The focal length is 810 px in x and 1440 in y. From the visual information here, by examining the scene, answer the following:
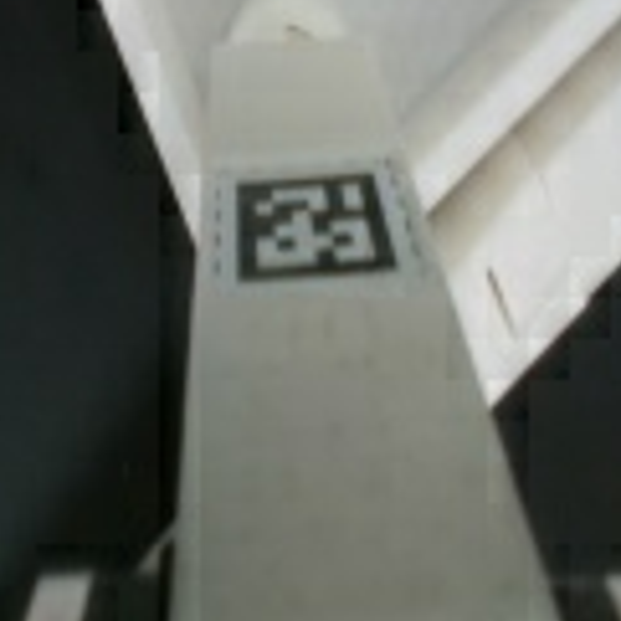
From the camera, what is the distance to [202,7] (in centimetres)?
19.6

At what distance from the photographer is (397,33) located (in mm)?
198

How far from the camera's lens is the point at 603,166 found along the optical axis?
0.178m

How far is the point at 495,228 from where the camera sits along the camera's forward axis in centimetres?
18.0

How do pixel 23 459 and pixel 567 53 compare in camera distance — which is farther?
pixel 23 459

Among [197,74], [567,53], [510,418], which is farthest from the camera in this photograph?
[510,418]

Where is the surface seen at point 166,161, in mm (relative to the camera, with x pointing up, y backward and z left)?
(18, -177, 32)

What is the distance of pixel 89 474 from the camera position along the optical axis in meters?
0.221

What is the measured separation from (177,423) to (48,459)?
0.035 m

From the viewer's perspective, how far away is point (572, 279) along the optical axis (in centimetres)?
18.2

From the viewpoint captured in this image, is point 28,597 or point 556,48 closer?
point 556,48

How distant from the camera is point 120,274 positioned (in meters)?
0.210

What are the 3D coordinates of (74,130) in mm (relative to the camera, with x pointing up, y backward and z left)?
(26, -203, 60)

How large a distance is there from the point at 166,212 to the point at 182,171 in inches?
1.23

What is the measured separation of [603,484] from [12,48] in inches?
6.59

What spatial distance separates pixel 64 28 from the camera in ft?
0.649

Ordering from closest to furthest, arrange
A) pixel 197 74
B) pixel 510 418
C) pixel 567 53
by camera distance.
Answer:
1. pixel 567 53
2. pixel 197 74
3. pixel 510 418

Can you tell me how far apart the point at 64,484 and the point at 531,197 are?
0.426ft

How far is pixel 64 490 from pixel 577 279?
5.37 inches

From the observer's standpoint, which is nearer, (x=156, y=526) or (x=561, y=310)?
(x=561, y=310)

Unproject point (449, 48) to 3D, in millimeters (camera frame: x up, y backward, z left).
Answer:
(36, -199, -34)

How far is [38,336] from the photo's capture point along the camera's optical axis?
214 millimetres

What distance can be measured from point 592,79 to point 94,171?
12.0 cm
